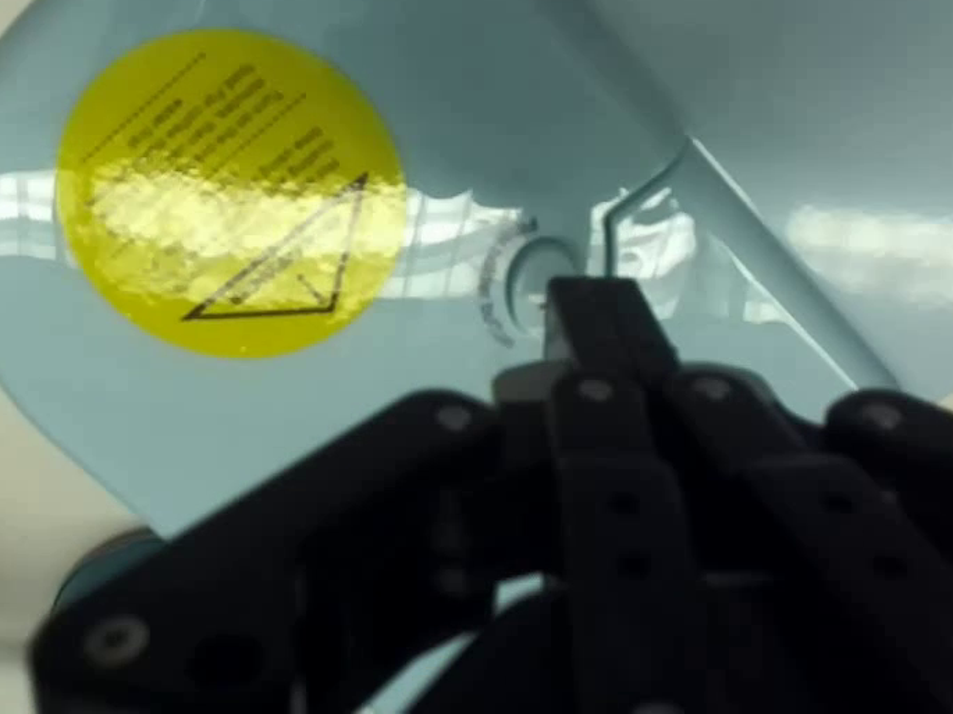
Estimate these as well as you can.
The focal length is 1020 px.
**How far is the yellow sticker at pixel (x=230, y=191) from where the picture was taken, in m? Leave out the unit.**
0.188

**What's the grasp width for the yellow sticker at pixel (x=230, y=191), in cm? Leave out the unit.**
6.6

